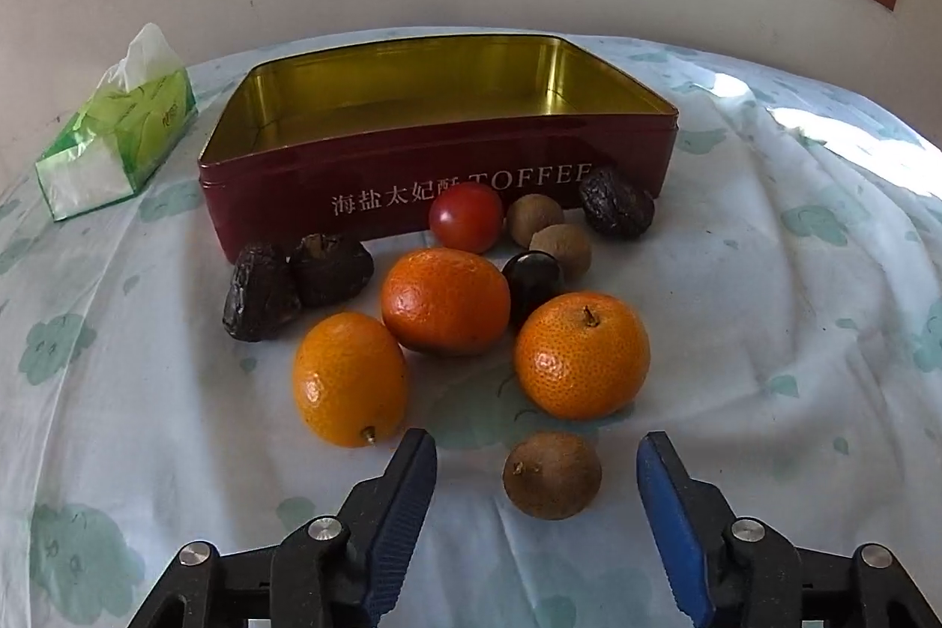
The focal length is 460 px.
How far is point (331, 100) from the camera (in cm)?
29.2
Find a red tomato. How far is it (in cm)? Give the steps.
Pixel: (468, 212)
Edges: (431, 207), (502, 223)
Span in the image = √((502 − 431)² + (223 − 207)²) = 73 px
Physical span ≈ 3.0 cm
Depth = focal length × physical span / span in the image = 460 × 3.0 / 73 = 18.9 cm
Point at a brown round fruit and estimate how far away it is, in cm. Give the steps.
Pixel: (551, 473)
Edges: (503, 475), (601, 475)
Span in the image = 601 − 503 = 98 px
Physical span ≈ 2.5 cm
Depth = focal length × physical span / span in the image = 460 × 2.5 / 98 = 11.7 cm
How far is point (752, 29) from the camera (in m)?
0.652
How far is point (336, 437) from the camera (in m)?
0.115
